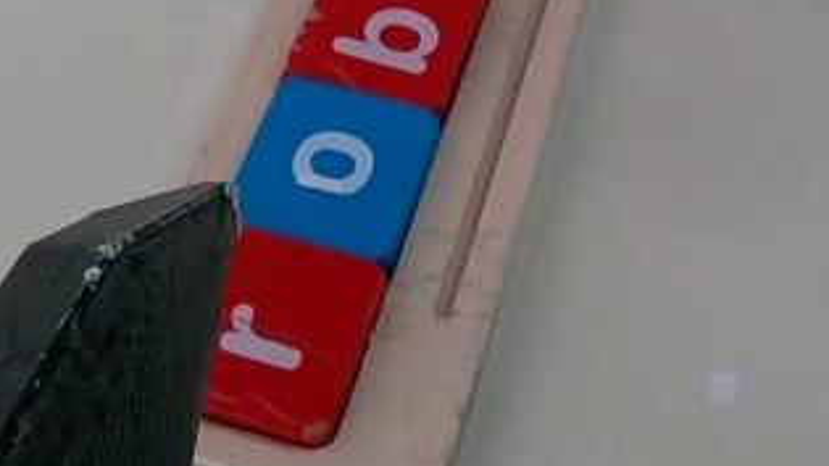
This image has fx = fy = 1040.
Query: I need the width of the blue tile @ (x=335, y=167). Give it in cm. Roughly is fine.
Result: 3 centimetres.
Query: depth of the red tile @ (x=388, y=32)
Give it in cm. Roughly is fine.
Result: 20 centimetres.
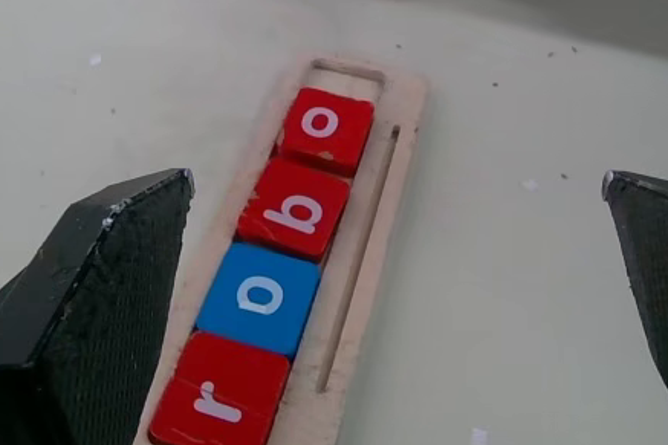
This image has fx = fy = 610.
Query: I need the width of the red tile @ (x=295, y=205). Give it in cm. Roughly is fine.
Result: 3 centimetres.
Query: depth of the red block @ (x=217, y=407)
Give it in cm. Roughly is fine.
Result: 17 centimetres.
